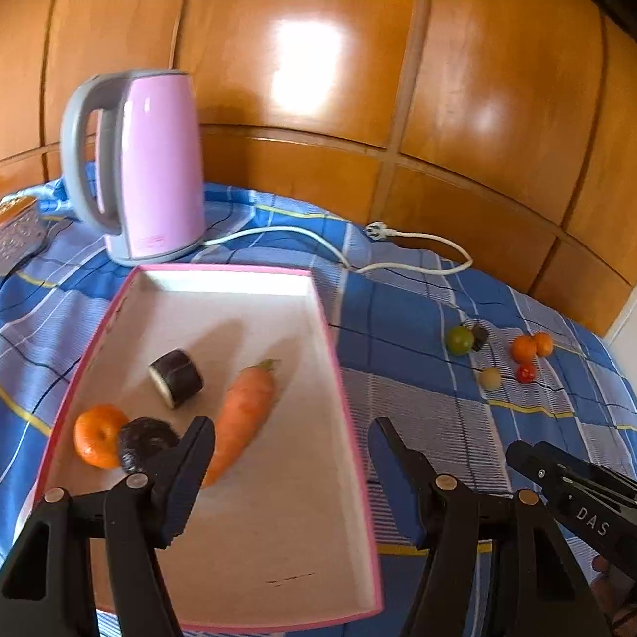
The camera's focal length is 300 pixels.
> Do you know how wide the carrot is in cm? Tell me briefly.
The carrot: about 3 cm.
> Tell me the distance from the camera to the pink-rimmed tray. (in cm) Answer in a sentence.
It's about 14 cm away.
